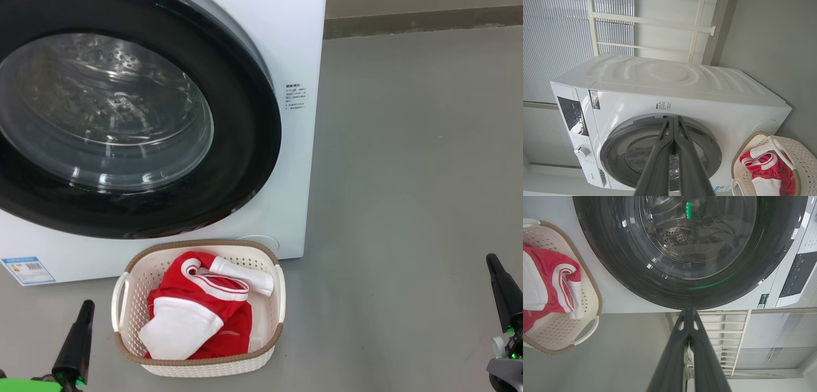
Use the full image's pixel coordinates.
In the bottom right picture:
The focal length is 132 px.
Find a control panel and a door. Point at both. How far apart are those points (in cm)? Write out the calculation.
Control panel: at (800, 273), depth ≈ 39.2 cm
Door: at (623, 278), depth ≈ 36.4 cm
Gap in the image plane ≈ 52.3 cm
Depth gap = 39.2 - 36.4 = 2.8 cm
Straight-line distance = sqrt(gap in the image plane^2 + depth gap^2) = sqrt(52.3^2 + 2.8^2) = 52.4 cm
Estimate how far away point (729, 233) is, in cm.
32.7
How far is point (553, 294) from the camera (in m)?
0.318
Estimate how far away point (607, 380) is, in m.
0.628
